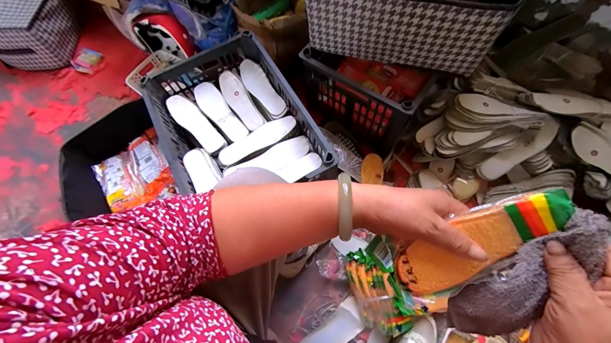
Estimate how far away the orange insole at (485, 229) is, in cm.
25.2
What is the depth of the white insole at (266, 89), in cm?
75.8
